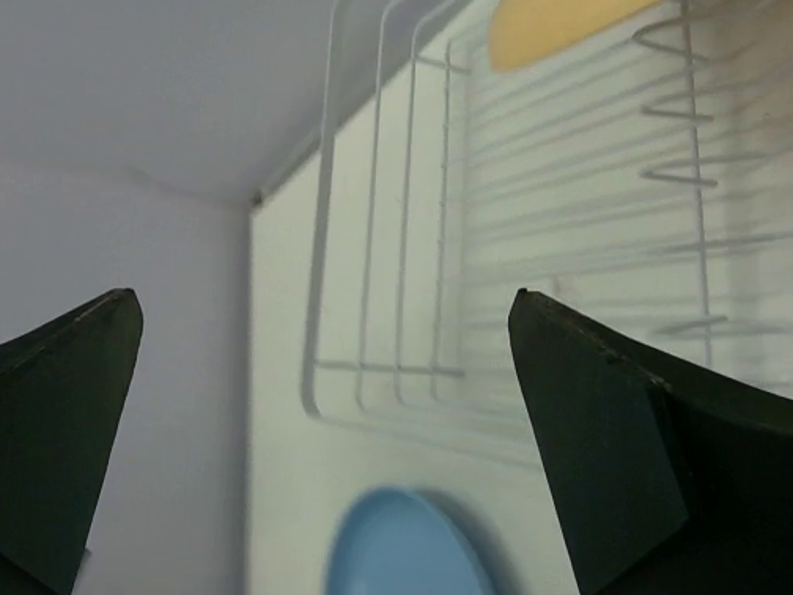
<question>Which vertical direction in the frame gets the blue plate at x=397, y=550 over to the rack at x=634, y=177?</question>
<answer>Up.</answer>
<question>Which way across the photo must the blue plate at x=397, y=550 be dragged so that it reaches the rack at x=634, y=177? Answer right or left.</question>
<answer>Right.</answer>
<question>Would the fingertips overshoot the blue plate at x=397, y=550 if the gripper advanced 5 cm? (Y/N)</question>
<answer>Y.</answer>
